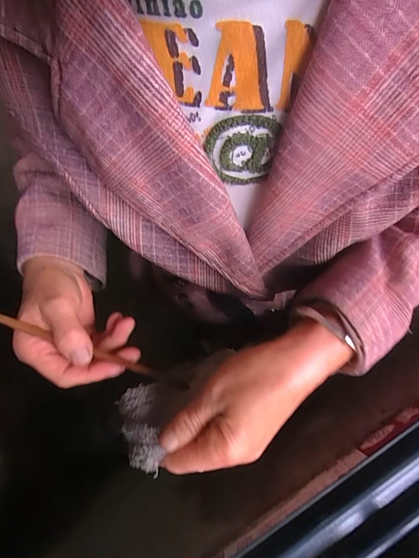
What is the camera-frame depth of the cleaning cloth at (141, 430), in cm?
25.8
